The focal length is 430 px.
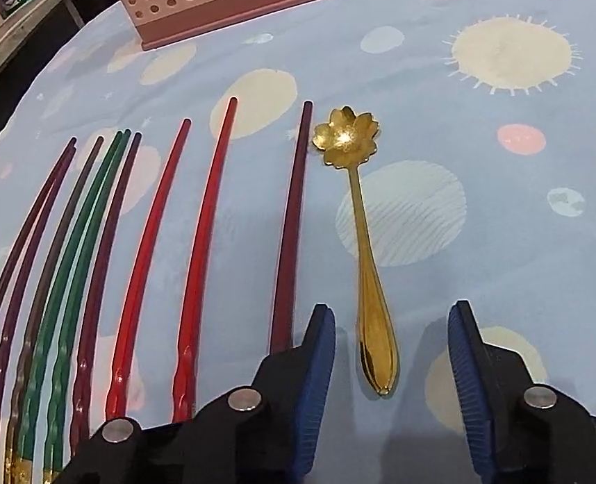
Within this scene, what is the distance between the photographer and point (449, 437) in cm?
10.7

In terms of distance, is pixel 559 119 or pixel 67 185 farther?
pixel 67 185

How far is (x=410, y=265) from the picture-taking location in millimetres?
140

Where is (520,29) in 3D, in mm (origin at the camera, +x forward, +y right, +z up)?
(185, 113, 113)

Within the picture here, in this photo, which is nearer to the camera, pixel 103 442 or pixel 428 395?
pixel 103 442

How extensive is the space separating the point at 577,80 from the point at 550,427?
161mm

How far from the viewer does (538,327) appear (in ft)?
0.365

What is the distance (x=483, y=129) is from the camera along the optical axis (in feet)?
0.520

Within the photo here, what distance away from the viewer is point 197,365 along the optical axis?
150mm

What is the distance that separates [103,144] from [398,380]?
0.240 m

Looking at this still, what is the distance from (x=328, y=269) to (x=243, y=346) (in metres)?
0.041

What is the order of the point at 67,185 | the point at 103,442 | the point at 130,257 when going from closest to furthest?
the point at 103,442
the point at 130,257
the point at 67,185

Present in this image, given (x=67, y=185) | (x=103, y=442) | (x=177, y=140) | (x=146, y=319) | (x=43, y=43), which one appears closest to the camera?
(x=103, y=442)

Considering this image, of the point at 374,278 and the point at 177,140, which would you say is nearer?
the point at 374,278

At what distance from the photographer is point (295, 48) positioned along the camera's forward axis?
243mm

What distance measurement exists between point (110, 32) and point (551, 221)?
1.612 feet

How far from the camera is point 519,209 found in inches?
5.27

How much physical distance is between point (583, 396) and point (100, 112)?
1.111 feet

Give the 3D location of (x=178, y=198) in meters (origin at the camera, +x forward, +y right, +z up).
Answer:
(0.203, -0.059, 0.020)

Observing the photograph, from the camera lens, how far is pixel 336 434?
4.73 inches

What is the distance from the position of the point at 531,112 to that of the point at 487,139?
0.96 inches

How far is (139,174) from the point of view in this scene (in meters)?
0.228

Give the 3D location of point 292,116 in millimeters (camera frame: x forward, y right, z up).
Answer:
(205, -4, 61)
